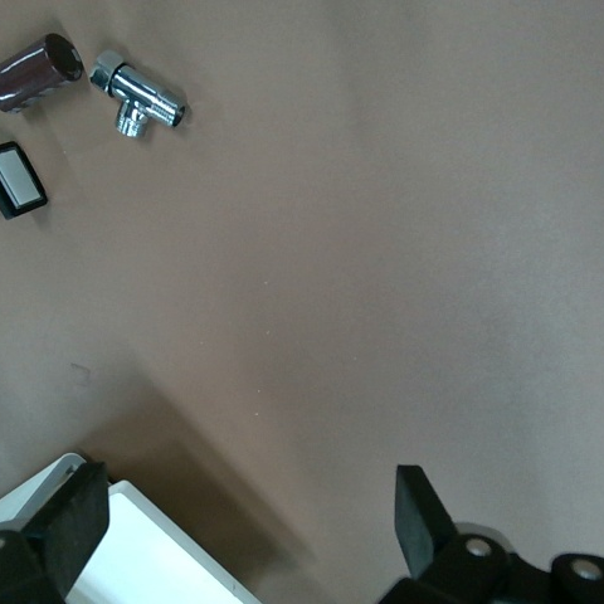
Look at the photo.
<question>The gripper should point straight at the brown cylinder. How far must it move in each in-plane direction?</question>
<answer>left by 13.5 cm / up by 19.9 cm</answer>
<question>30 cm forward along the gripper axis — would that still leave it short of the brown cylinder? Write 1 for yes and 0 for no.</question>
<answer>0</answer>
